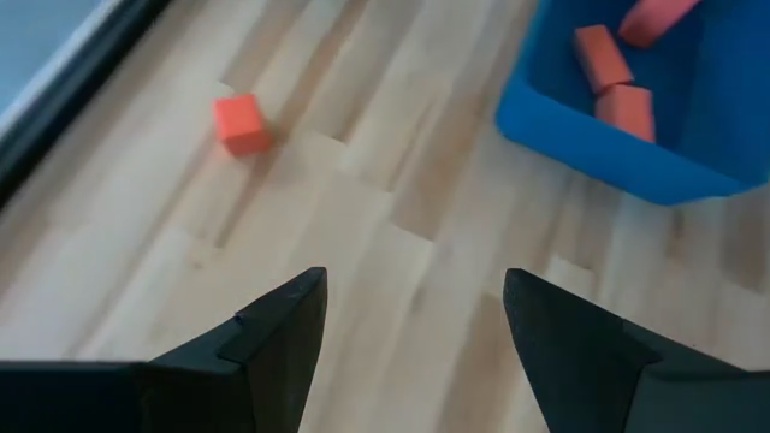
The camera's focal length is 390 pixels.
Nudging the red bar block at column 623, row 104 so it sits further from the image's vertical centre line means moving it which way, left or right? right
Suppose the orange block at column 599, row 55 gets nudged to the right in the picture; would it end up more centred? no
If this image were displayed normally, would the orange block at column 599, row 55 show up on the right or left half? right
